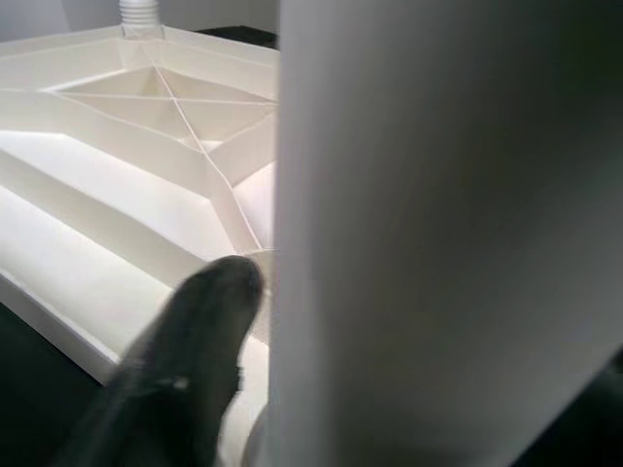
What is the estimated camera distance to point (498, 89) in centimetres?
4.4

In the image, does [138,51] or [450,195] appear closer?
[450,195]

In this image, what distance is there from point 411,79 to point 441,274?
0.083 feet

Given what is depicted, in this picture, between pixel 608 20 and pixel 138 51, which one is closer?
pixel 608 20

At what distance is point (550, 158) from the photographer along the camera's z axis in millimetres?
47

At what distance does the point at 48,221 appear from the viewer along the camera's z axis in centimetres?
20.2

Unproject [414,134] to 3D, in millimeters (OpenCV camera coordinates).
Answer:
(13, -12, 48)

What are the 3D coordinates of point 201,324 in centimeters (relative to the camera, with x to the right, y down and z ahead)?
(-1.9, 1.6, 6.7)

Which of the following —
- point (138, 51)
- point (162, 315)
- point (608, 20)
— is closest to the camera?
point (608, 20)

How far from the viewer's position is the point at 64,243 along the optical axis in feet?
0.613

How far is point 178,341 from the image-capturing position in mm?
62

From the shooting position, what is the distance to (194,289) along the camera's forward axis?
0.077 metres

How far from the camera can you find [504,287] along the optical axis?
0.054 metres

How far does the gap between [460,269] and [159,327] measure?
0.160ft

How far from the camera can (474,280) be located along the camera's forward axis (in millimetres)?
53

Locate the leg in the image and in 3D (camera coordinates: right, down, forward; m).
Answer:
[438,233], at (0.016, 0.001, 0.051)
